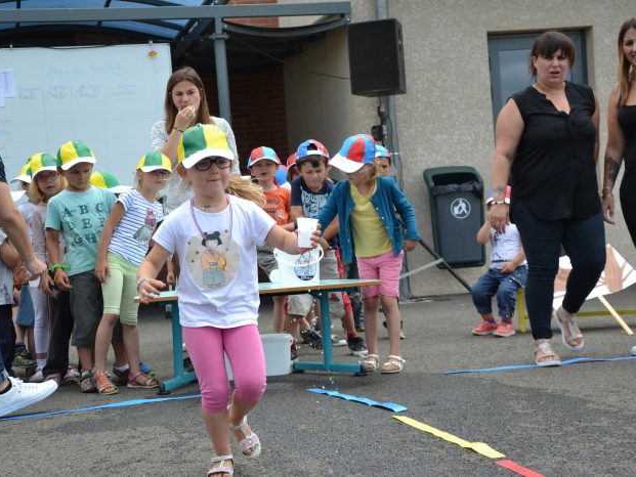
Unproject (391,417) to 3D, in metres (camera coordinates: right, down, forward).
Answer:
(0.37, 0.89, 5.06)

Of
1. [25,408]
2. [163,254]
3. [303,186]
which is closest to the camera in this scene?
[163,254]

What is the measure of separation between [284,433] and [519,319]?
4.32 metres

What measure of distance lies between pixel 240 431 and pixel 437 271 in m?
8.93

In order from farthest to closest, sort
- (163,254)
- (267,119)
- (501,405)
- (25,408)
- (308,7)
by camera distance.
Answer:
(267,119) > (308,7) > (25,408) > (501,405) > (163,254)

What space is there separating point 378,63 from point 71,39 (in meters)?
5.59

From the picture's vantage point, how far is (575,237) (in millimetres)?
6316

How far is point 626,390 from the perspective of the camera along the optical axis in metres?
5.39

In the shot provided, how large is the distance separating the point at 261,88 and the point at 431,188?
550cm

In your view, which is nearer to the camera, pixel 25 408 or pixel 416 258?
pixel 25 408

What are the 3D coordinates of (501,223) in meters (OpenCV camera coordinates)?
(1.14, -0.09, 6.28)

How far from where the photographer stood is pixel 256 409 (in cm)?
557

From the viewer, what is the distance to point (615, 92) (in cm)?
662

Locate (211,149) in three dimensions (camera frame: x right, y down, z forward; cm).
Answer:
(-44, -37, 421)

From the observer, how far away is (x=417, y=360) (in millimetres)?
7187

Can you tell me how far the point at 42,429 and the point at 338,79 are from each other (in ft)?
30.1

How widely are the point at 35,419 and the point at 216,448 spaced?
80.8 inches

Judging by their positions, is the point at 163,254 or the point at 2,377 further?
the point at 2,377

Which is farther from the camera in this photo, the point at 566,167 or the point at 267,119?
the point at 267,119

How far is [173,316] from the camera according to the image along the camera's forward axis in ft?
21.9

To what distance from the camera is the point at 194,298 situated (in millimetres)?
4206

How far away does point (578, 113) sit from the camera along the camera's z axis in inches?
248

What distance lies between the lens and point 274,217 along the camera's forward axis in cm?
850
